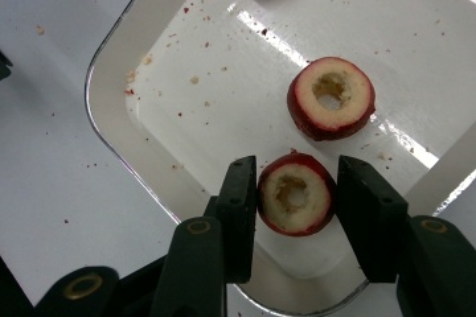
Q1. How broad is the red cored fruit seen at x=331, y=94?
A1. 0.029 m.

